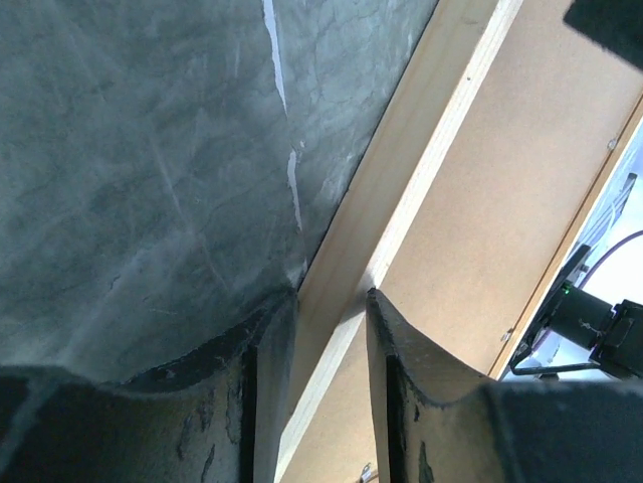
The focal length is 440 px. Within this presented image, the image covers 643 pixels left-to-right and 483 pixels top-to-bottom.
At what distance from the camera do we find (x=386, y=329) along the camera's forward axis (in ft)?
0.331

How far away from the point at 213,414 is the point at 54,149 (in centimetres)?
5.7

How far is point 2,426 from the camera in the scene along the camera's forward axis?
0.033 m

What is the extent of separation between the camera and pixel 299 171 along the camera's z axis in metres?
0.130

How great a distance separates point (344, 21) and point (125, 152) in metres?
0.067

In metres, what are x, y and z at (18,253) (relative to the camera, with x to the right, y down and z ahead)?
(-0.058, 0.002, 0.086)

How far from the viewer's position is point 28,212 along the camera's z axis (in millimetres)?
85

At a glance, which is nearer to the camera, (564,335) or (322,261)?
(322,261)

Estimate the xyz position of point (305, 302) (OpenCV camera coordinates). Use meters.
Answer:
(-0.005, 0.021, 0.151)

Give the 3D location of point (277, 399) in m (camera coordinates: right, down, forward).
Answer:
(-0.012, 0.045, 0.123)

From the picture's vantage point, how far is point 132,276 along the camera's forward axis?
106 millimetres

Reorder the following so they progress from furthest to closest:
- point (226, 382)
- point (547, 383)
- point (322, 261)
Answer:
point (322, 261) > point (226, 382) > point (547, 383)

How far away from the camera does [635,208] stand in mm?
682

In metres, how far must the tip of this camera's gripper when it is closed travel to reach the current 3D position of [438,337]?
0.131

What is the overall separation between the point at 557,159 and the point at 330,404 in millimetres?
207

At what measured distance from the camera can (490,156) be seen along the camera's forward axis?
197 mm

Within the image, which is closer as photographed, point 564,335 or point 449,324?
point 449,324

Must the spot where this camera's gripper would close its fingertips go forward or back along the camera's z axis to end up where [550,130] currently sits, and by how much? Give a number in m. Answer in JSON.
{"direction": "forward", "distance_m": 0.087}

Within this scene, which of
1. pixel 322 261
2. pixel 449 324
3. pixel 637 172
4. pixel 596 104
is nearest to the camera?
pixel 322 261

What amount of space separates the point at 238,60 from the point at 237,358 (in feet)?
0.217

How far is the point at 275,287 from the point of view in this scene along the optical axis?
0.145 m

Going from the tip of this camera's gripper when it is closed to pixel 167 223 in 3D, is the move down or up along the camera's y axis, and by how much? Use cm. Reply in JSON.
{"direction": "up", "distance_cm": 2.3}

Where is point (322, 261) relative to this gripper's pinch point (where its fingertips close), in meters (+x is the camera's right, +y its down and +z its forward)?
(-0.002, -0.012, 0.001)

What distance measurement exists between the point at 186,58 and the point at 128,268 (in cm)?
4.9

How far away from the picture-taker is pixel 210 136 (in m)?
0.104

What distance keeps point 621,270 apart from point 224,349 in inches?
33.98
